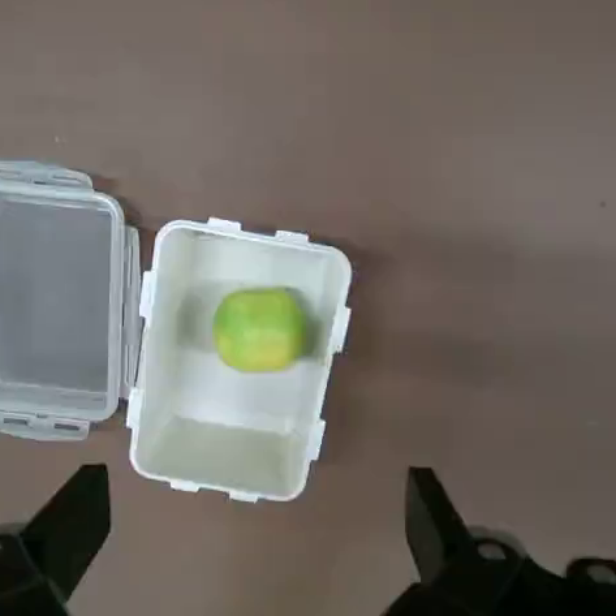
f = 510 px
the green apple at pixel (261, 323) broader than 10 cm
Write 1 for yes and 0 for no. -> 0
